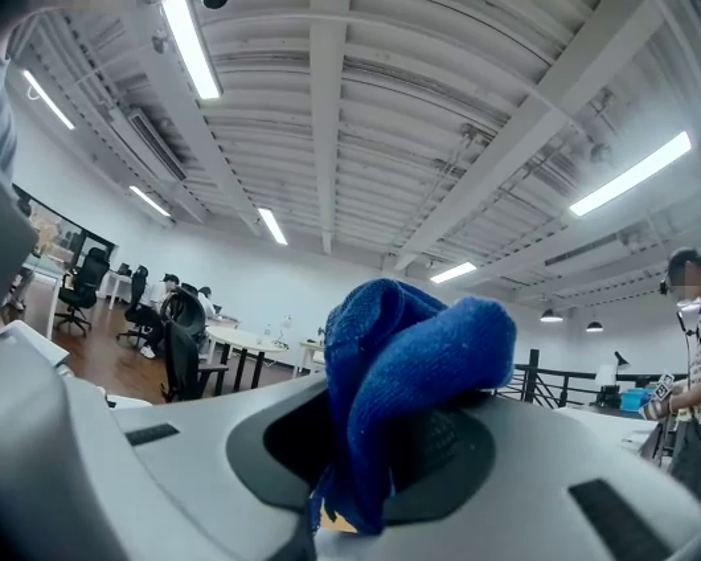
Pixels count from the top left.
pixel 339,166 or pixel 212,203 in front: Pixel 339,166.
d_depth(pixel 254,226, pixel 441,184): 6.0 ft.
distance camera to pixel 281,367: 11.9 ft.
